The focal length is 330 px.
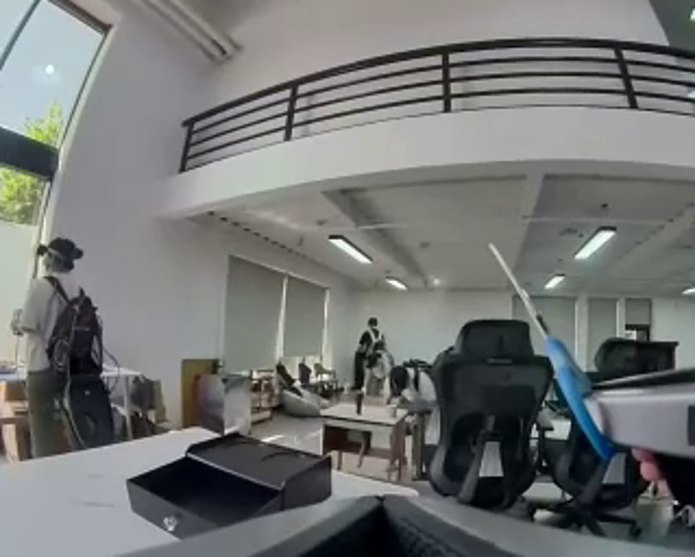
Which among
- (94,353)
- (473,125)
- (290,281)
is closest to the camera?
(94,353)

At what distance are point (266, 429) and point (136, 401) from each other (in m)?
1.98

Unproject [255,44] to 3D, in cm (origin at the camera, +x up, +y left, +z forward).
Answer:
(308.2, 122.0, 397.0)

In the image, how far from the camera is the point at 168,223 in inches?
153.48

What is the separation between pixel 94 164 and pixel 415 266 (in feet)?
15.58

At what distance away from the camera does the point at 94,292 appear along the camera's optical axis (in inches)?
118.42

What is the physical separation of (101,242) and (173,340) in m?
1.44

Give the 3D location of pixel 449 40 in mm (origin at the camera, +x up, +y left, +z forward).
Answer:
(2340, -915, 2838)

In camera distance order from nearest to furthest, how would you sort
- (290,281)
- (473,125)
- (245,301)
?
(473,125)
(245,301)
(290,281)

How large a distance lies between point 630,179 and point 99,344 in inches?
174.84

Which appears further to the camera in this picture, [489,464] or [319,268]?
[319,268]

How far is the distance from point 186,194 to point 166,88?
61.24 inches

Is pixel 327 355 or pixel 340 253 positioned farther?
pixel 327 355

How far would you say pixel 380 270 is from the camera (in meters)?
5.96

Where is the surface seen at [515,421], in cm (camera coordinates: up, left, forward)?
(-59.8, -71.8, 120.9)

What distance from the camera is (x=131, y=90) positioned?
10.931ft

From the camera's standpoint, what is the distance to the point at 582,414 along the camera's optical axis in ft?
0.41

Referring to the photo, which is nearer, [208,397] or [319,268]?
[208,397]

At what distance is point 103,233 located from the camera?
123.28 inches

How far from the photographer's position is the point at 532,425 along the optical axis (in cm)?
120.3

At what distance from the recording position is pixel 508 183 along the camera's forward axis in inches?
115.86

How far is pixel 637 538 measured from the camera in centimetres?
107.3

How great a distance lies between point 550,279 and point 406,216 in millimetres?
2963
